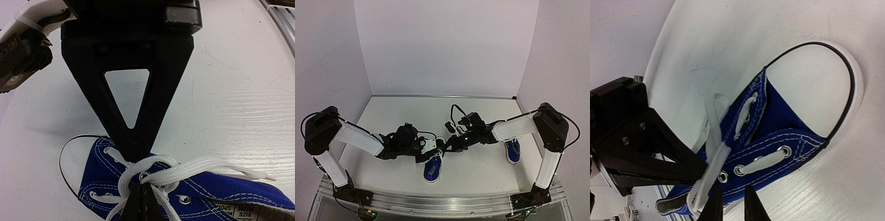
Prompt: how far left or right do the fingers have to go to be in line with the eyelets at column 786, row 149
A: 0.030 m right
B: 0.030 m left
Response: A: 0.030 m right

Prompt: Determine the vertical component, in the gripper camera image, of the eyelets at column 786, row 149's offset from the gripper's pointing line.
A: 0.024 m down
B: 0.024 m up
Response: B: 0.024 m up

